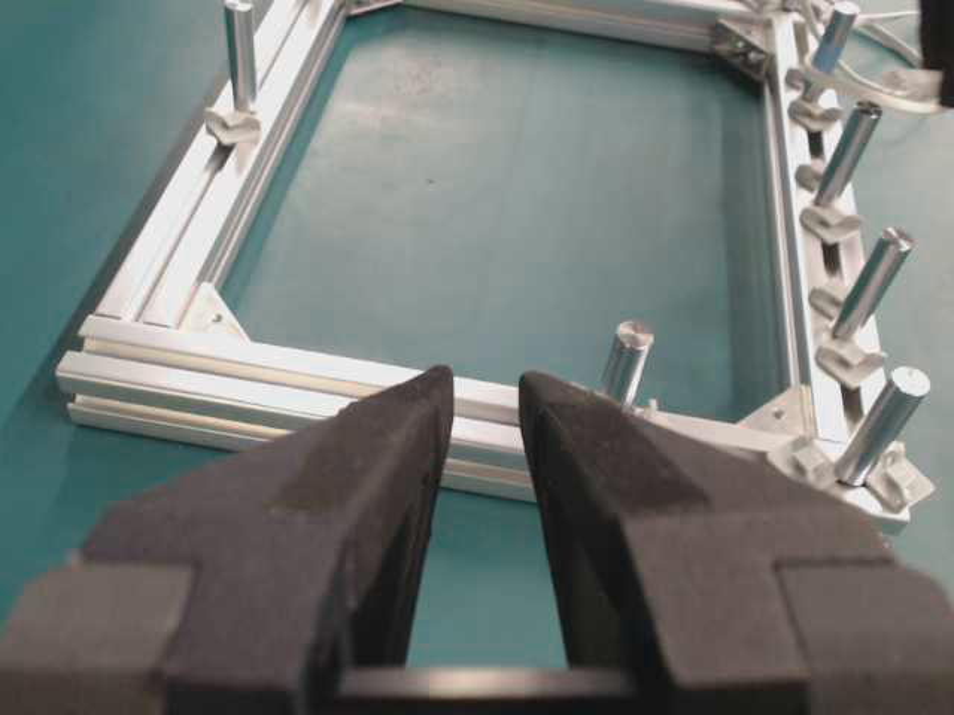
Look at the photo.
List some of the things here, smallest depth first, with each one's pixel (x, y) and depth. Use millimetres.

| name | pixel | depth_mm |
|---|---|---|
| silver metal peg | [907, 388] | 302 |
| silver metal peg | [632, 341] | 321 |
| silver metal peg | [893, 246] | 344 |
| silver aluminum frame | [161, 355] | 353 |
| silver metal peg | [865, 116] | 397 |
| silver metal peg | [248, 52] | 422 |
| silver metal peg | [828, 54] | 466 |

